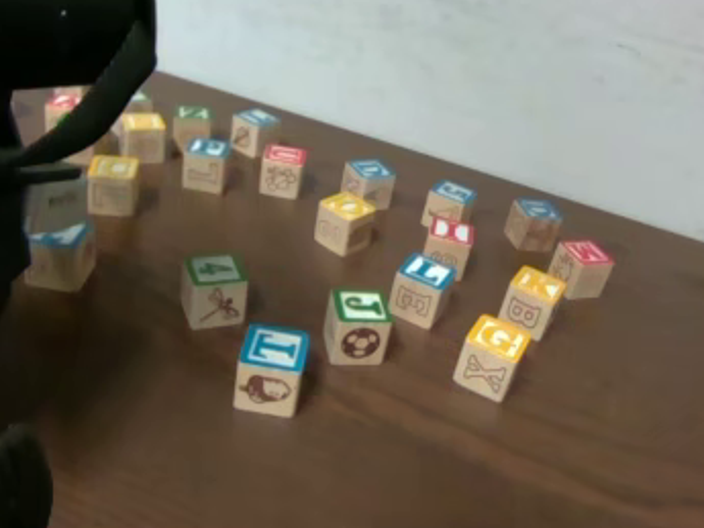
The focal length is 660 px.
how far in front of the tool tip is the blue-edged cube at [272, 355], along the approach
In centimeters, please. 19.1 cm forward.
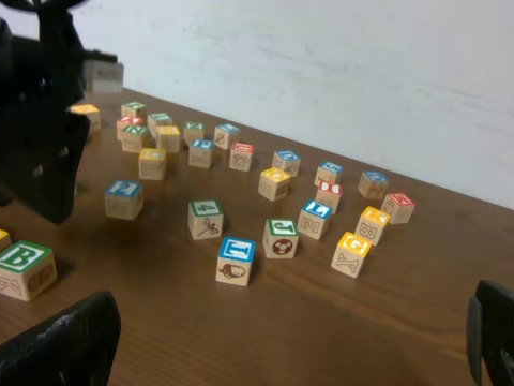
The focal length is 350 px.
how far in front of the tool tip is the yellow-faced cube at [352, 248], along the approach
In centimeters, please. 23.0 cm forward.
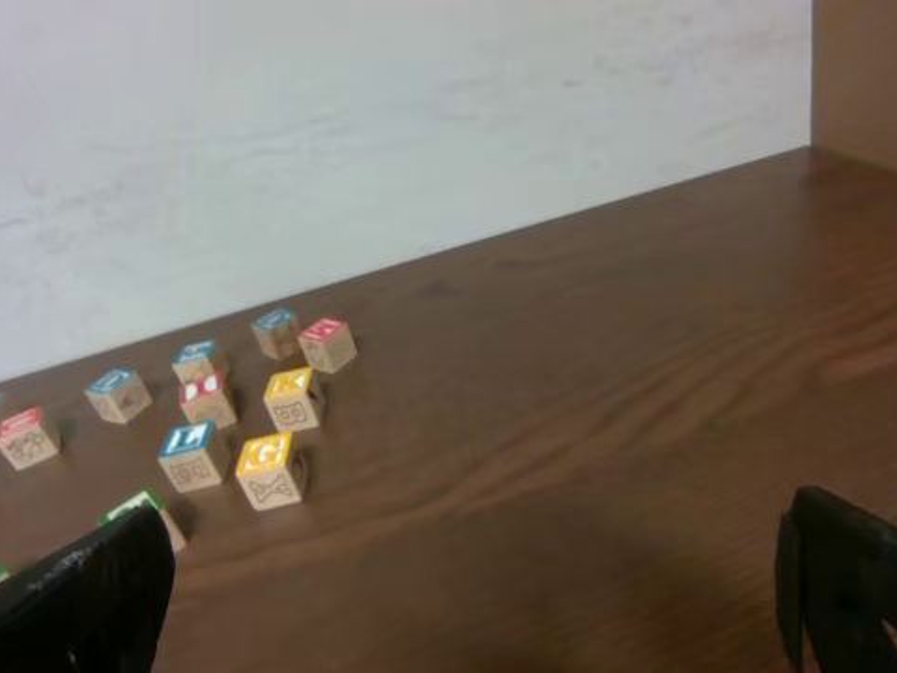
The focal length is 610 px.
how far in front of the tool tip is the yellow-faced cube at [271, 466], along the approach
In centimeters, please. 21.2 cm forward.
